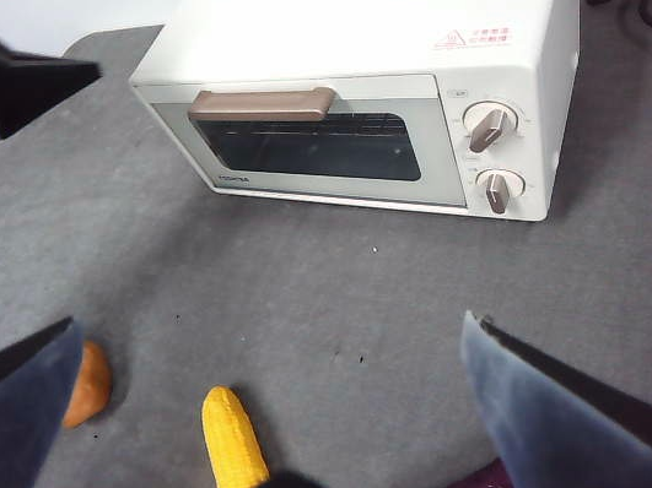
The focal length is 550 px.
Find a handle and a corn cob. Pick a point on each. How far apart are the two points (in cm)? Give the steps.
Handle: at (287, 106), depth ≈ 43.6 cm
Corn cob: at (238, 465), depth ≈ 44.5 cm
Gap across the image ≈ 29.0 cm
Depth gap = 44.5 − 43.6 = 0.9 cm
Distance = √(gap across the image² + depth gap²) = √(29.0² + 0.9²) = 29.0 cm
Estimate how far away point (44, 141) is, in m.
0.94
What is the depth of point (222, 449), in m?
0.46
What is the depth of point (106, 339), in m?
0.63
